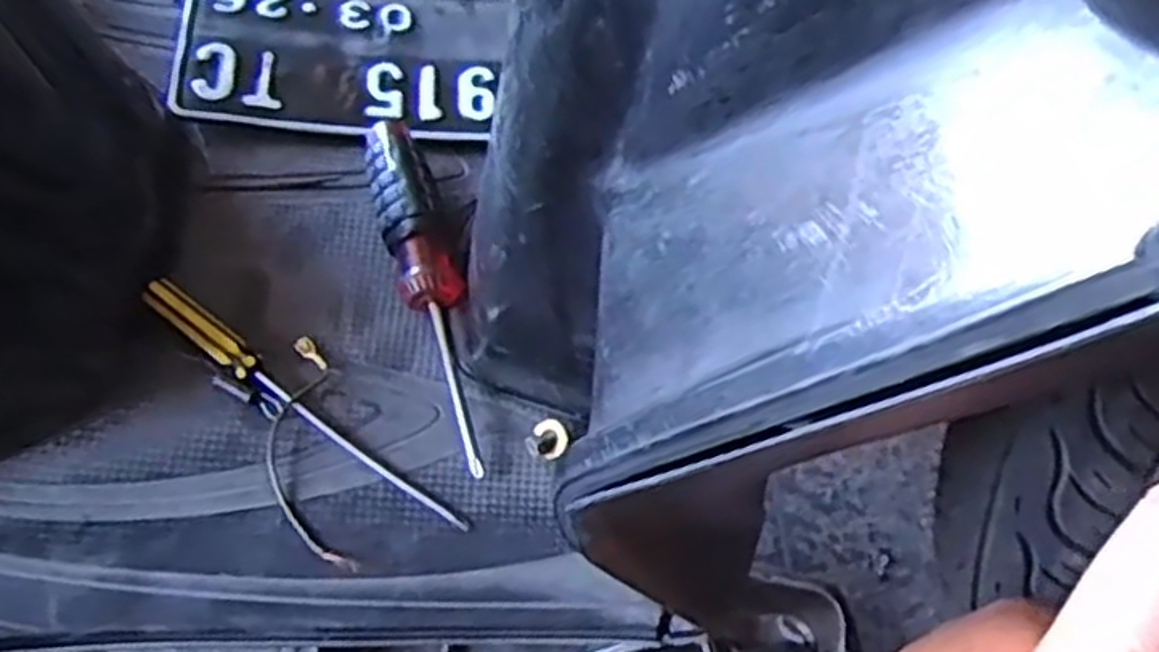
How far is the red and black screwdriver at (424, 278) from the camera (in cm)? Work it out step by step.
Edges: (379, 121), (484, 476)
Physical size across the view ~ 18.3 cm
Size in the image = sqrt((484 - 379)**2 + (476 - 121)**2) = 370 px
Focal length ~ 1010 px
Distance = focal length * physical size / size in the image = 1010 * 18.3 / 370 = 50.0 cm
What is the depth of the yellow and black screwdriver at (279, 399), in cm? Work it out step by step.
Edges: (155, 279), (467, 530)
Physical size across the view ~ 18.5 cm
Size in the image = sqrt((467 - 155)**2 + (530 - 279)**2) = 400 px
Distance = focal length * physical size / size in the image = 1010 * 18.5 / 400 = 46.7 cm
